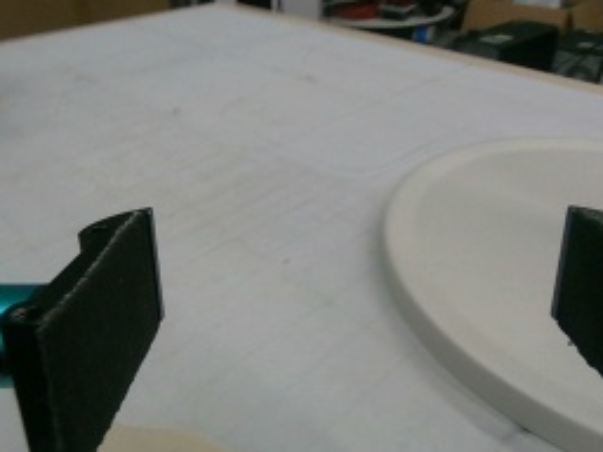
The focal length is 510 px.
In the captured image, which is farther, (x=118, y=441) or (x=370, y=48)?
(x=370, y=48)

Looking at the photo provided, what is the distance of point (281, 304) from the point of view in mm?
201

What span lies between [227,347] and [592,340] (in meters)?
0.124

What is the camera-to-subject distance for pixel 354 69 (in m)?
0.443

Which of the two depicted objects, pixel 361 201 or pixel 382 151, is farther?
pixel 382 151

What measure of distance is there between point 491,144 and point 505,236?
9.1 centimetres

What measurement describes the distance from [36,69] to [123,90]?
0.381 ft

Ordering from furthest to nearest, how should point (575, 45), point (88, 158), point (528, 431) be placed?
point (575, 45) → point (88, 158) → point (528, 431)

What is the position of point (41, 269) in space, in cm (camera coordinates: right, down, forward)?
(-11.2, 1.9, 22.1)

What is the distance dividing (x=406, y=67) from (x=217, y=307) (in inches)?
12.75

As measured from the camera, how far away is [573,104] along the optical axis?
0.366 meters

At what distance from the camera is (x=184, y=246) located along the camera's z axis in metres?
0.233

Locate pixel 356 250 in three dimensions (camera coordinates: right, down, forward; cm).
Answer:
(2.5, 1.1, 22.8)

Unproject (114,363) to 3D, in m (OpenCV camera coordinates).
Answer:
(-0.028, 0.021, 0.078)

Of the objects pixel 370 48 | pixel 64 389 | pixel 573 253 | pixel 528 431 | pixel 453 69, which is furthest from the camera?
pixel 370 48

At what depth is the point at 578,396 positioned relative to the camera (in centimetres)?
15.0

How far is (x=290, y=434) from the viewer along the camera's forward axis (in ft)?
0.505

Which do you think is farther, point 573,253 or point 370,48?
point 370,48

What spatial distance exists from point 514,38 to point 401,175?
153.4cm

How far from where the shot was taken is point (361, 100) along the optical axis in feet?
1.254

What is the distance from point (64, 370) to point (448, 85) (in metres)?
0.393

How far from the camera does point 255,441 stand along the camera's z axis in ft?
0.500

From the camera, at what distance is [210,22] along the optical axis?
0.599 meters
